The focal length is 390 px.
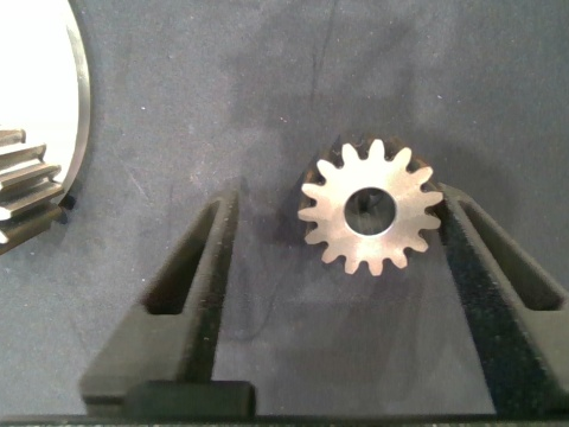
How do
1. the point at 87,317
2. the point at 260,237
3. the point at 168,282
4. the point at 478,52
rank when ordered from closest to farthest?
the point at 168,282 → the point at 478,52 → the point at 260,237 → the point at 87,317

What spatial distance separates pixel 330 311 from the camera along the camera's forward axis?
152mm

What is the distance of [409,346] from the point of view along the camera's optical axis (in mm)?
153

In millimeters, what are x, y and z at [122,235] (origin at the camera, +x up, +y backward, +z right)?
(-8, -150, -62)

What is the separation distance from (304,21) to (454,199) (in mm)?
70

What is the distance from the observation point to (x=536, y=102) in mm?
118

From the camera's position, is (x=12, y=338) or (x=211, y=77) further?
(x=12, y=338)

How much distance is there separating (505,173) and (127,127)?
0.130 meters

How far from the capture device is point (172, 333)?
0.240ft

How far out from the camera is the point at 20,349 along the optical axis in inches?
6.92

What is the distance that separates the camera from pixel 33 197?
12.5 cm

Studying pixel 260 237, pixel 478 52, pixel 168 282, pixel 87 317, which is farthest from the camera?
pixel 87 317

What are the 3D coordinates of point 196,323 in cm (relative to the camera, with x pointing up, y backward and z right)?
(-2.1, -7.6, -1.7)

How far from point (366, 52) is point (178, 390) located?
0.106m

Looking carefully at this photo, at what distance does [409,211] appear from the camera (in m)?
0.107

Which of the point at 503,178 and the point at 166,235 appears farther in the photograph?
the point at 166,235

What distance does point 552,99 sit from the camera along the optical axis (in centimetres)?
11.7

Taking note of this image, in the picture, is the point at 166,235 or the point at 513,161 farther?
the point at 166,235

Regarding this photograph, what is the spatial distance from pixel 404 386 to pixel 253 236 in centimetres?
9.1

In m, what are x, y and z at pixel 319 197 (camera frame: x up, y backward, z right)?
(0.004, -0.108, 0.010)

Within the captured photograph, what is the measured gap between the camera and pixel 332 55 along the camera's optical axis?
0.120 meters

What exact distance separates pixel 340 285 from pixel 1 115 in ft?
0.432

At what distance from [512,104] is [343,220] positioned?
0.067 metres
